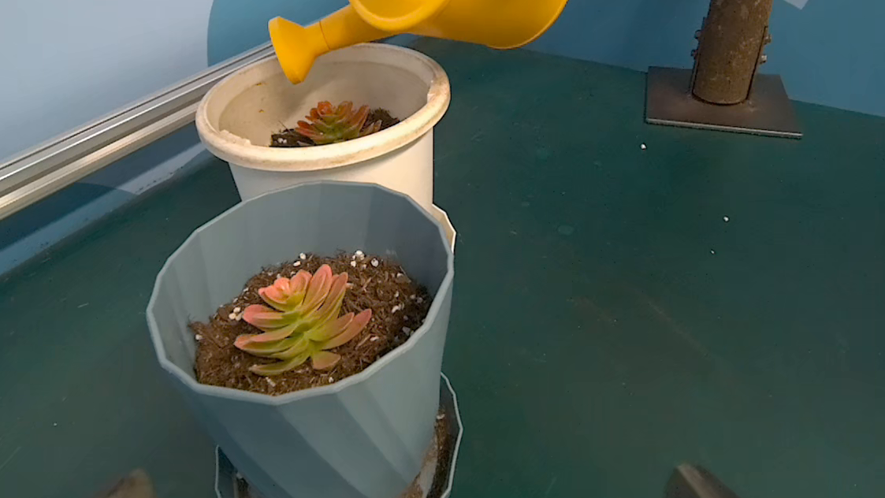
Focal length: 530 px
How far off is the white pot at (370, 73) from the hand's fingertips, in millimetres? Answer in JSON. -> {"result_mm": 330}
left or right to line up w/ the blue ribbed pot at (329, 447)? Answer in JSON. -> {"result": "left"}
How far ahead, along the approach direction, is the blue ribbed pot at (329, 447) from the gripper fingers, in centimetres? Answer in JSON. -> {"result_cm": 7.3}
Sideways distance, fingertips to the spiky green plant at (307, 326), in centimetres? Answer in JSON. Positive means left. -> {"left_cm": 4.8}
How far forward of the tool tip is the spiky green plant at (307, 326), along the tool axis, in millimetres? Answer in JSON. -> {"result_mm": 128}
